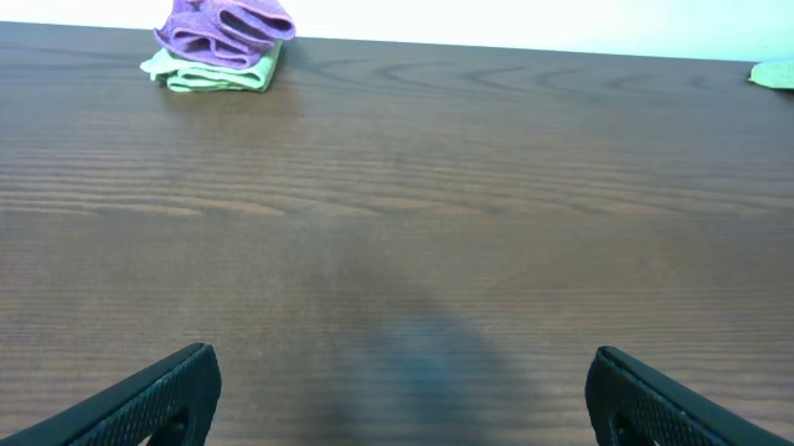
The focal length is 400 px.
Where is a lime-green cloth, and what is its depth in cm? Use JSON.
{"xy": [189, 76], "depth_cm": 41.7}
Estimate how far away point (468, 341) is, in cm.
25.3
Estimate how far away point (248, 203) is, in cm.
31.9
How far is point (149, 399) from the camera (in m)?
0.07
